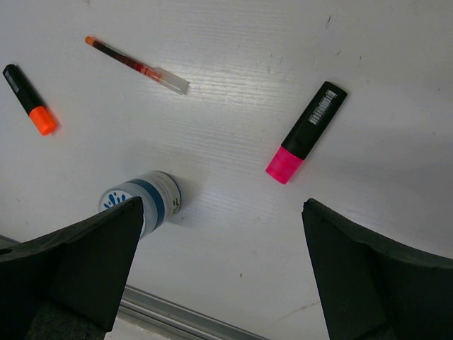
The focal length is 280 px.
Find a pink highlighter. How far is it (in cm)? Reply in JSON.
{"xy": [298, 144], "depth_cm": 26.8}
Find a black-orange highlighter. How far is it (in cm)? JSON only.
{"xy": [33, 105], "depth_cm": 37.5}
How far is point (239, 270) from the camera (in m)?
0.34
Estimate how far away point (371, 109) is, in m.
0.25
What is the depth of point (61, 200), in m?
0.42
